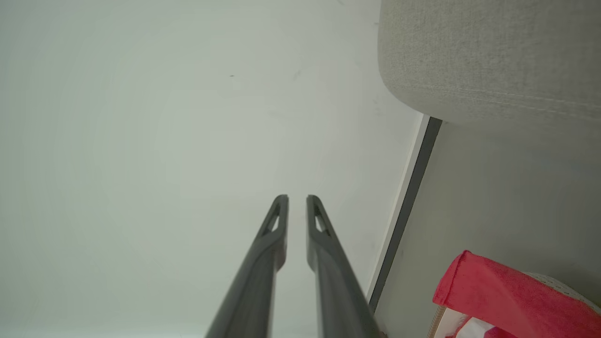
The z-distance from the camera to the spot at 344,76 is 58.1 centimetres.
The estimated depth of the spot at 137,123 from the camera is 59.3 centimetres.
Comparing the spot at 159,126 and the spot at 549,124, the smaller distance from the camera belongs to the spot at 549,124.
